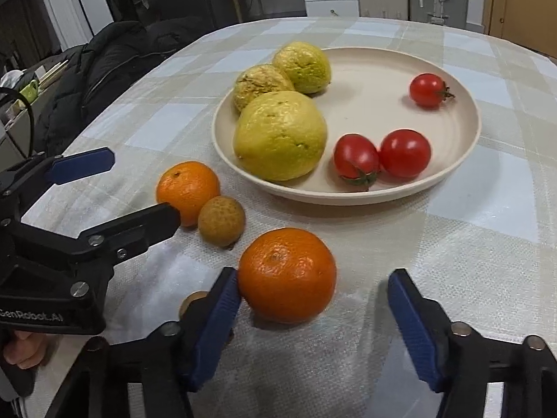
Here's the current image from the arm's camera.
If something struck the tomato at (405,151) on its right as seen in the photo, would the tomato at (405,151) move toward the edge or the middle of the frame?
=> the middle
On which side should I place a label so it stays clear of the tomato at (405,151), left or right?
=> left
